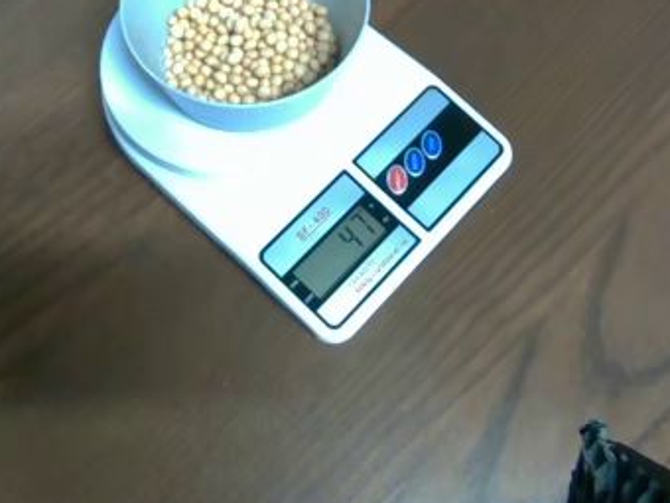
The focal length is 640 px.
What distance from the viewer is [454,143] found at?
35.9 cm

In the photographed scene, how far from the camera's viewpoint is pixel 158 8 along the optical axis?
33.0cm

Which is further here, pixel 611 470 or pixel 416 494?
pixel 416 494

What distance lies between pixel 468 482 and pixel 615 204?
175mm

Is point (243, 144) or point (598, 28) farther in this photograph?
point (598, 28)

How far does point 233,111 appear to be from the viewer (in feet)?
0.94

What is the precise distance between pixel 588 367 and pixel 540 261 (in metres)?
0.06

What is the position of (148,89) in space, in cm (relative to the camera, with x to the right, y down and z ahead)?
(-9.4, -8.1, 31.3)

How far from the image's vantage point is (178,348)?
329 millimetres

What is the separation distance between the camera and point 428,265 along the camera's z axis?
1.160 feet

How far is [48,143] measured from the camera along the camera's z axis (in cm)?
36.3

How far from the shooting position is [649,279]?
36.0 cm

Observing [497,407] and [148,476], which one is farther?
[497,407]

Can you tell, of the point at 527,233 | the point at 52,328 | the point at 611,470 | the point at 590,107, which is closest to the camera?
the point at 611,470

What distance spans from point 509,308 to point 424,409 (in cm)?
7.1

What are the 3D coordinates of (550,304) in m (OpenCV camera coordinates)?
(0.113, 0.028, 0.351)

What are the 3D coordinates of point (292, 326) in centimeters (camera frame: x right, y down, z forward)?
(-2.3, 3.9, 33.7)

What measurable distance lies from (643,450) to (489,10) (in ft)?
0.88

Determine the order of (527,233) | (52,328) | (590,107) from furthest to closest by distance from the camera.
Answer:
1. (590,107)
2. (527,233)
3. (52,328)

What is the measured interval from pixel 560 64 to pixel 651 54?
57mm

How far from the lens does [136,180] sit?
359mm

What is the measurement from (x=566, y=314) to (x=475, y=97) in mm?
137

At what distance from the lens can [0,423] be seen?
1.016 ft
